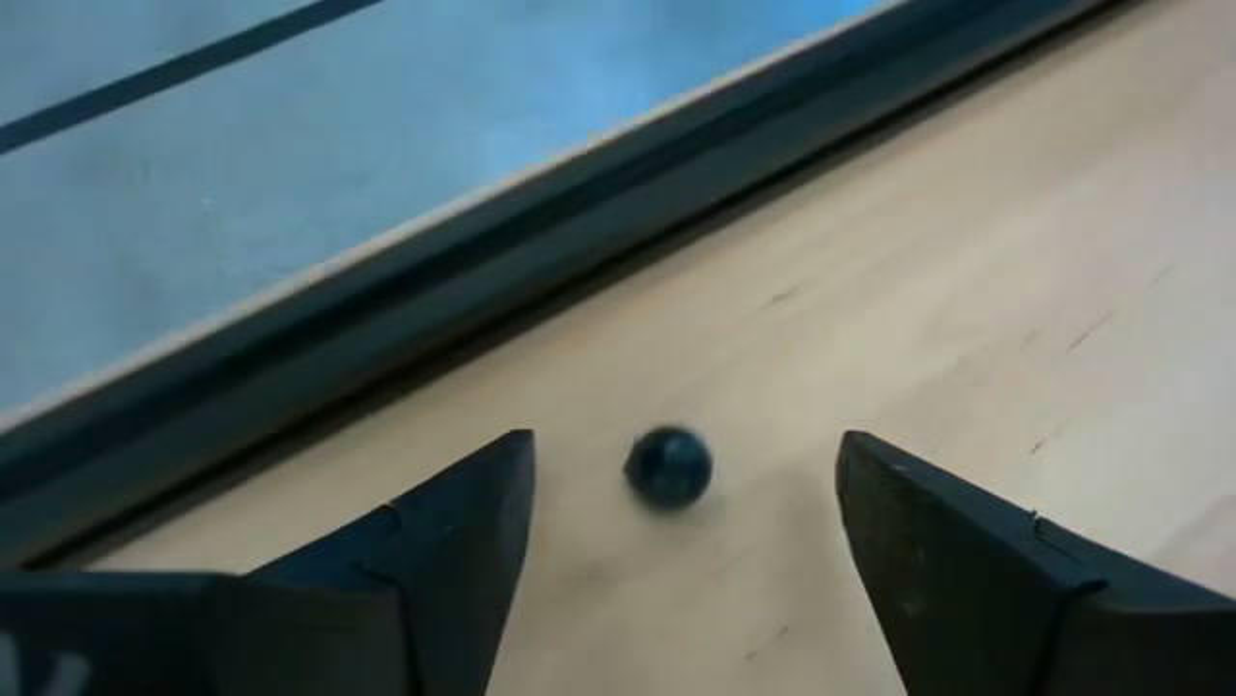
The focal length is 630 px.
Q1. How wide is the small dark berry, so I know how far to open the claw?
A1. ~1.5 cm

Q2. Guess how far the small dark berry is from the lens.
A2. ~10.9 cm

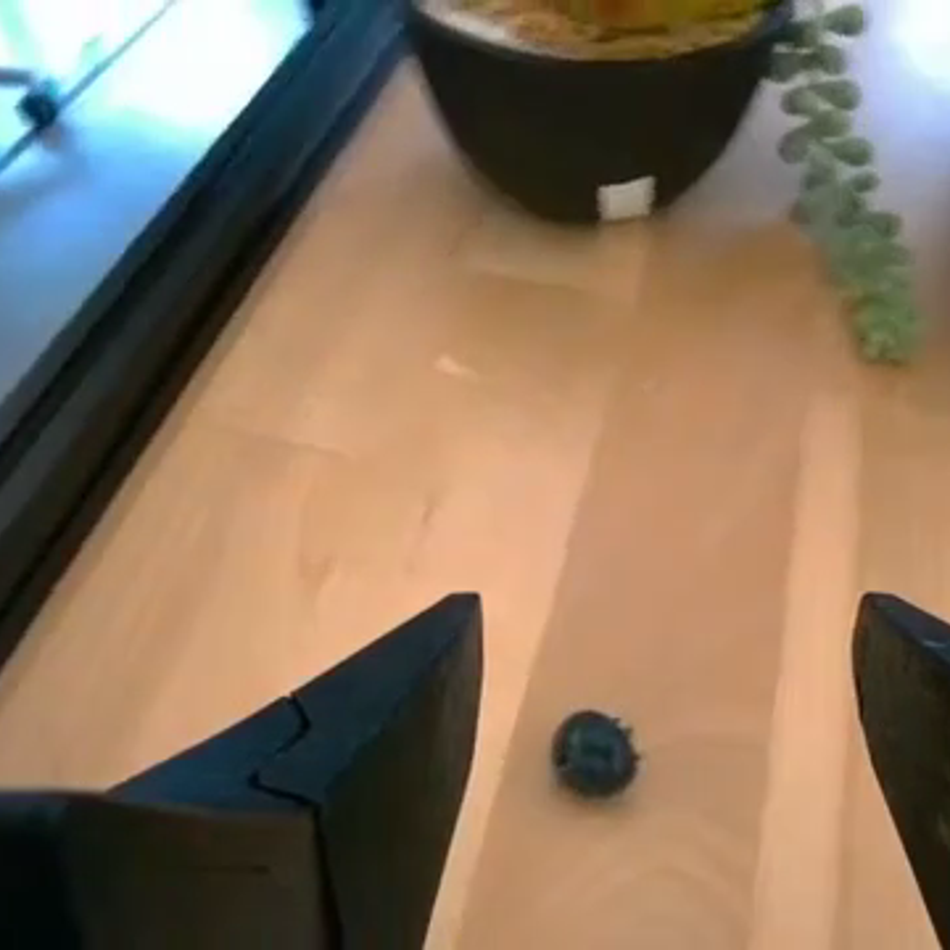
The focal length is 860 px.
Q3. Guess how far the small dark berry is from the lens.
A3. ~15.0 cm

